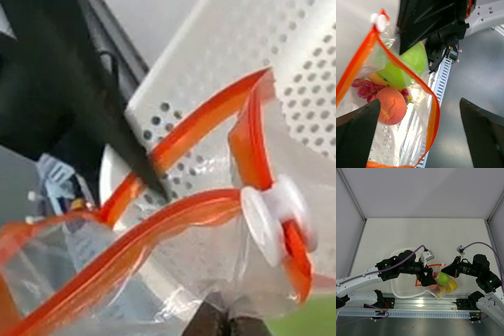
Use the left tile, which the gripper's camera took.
camera to the point at column 44, row 27 distance pls Answer: 18.6 cm.
From the camera, how far is the point at column 129, row 161? Answer: 20.9 cm.
What's the spatial distance between the point at column 311, row 122 and the point at column 206, row 47? Answer: 9.6 cm.
Now find how far the point at column 144, row 129 is from the point at column 44, row 27. Answer: 32.0 cm.
Tell me the distance between the camera and the point at column 311, row 122. Answer: 48.4 cm.
